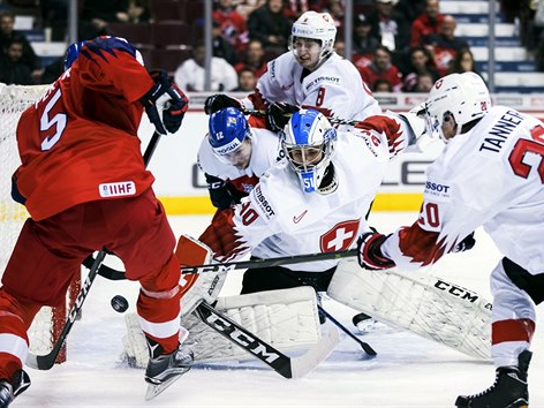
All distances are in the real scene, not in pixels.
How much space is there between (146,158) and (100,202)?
1142mm

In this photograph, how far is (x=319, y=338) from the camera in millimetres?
8015

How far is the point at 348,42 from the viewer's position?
50.2 feet

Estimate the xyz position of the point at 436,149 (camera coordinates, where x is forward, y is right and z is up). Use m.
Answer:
(15.20, 0.97, 0.32)

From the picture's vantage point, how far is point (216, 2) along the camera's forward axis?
14961mm

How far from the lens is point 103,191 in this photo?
257 inches

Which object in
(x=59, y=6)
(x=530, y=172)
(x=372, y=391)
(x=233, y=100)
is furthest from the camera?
(x=59, y=6)

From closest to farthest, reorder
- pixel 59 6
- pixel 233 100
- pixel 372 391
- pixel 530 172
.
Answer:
pixel 530 172 < pixel 372 391 < pixel 233 100 < pixel 59 6

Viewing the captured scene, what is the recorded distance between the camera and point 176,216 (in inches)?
572

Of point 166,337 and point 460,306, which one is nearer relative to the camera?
point 166,337

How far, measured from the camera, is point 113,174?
659 centimetres

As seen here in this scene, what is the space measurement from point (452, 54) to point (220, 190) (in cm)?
675

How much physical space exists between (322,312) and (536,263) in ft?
8.20

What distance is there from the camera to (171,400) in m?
7.48

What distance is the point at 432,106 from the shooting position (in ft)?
21.9

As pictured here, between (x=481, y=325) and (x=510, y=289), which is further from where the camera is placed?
(x=481, y=325)

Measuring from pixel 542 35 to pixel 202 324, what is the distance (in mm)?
8600

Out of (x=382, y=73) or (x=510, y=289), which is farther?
(x=382, y=73)

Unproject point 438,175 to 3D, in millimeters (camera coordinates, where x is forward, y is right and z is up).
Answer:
(6390, 413, 70)

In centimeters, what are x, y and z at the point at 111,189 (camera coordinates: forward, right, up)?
(656, -41, 4)

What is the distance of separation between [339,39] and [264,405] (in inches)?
320

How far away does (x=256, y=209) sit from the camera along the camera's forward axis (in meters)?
7.71

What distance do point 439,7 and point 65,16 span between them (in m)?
3.04
